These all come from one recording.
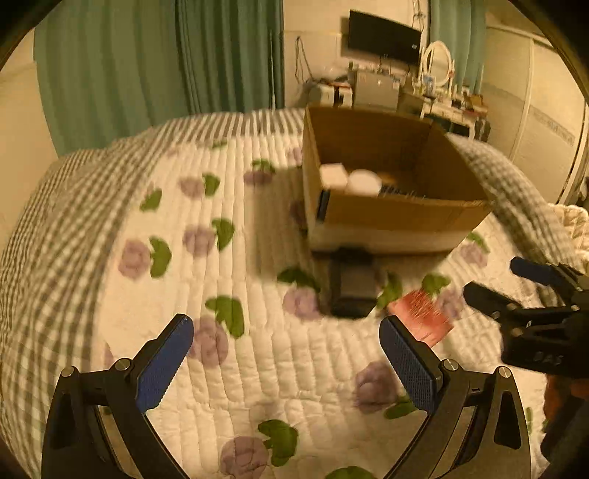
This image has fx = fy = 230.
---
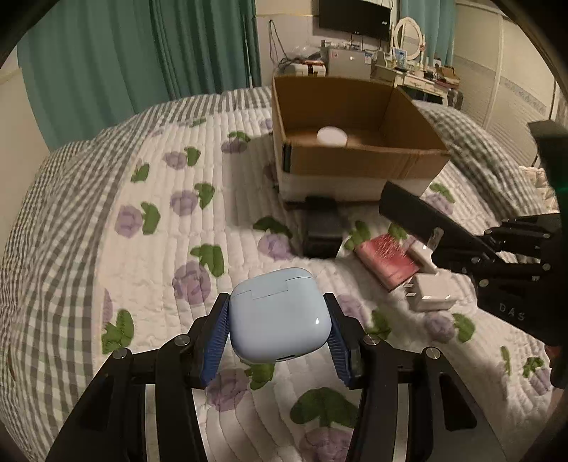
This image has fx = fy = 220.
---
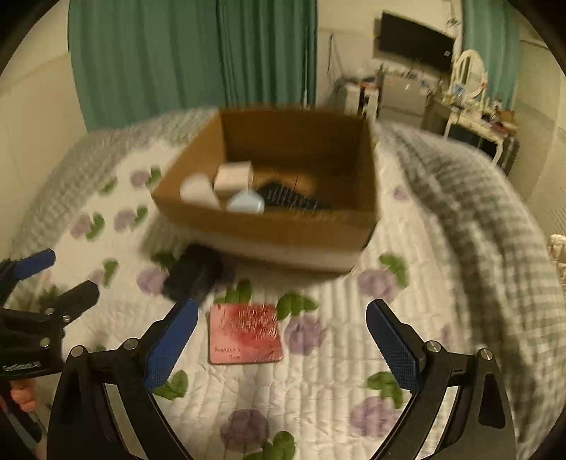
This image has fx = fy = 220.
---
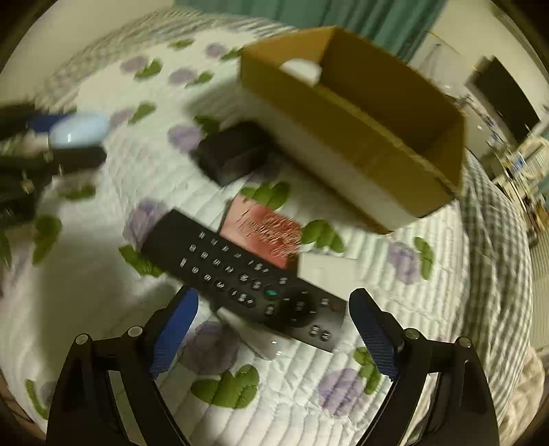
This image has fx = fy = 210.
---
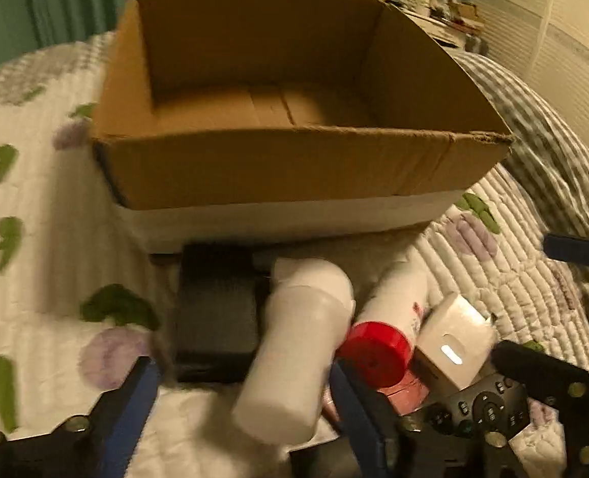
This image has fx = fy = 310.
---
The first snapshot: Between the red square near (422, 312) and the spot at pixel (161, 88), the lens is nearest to the red square near (422, 312).
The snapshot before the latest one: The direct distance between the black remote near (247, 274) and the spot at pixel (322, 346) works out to sixty-nine millimetres.
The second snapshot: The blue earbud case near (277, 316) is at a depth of eighty-seven millimetres.
